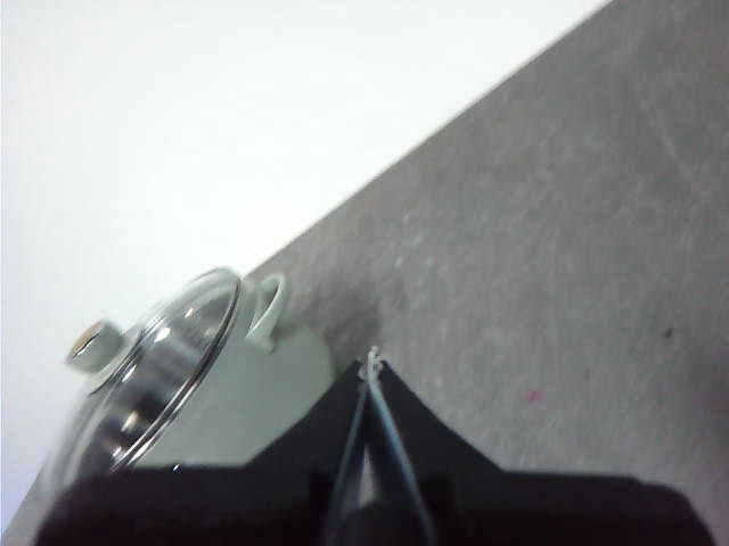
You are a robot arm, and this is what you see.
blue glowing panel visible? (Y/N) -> N
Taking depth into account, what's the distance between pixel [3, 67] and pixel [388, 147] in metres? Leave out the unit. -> 0.527
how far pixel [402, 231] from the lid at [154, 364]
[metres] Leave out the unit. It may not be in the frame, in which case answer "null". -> 0.308
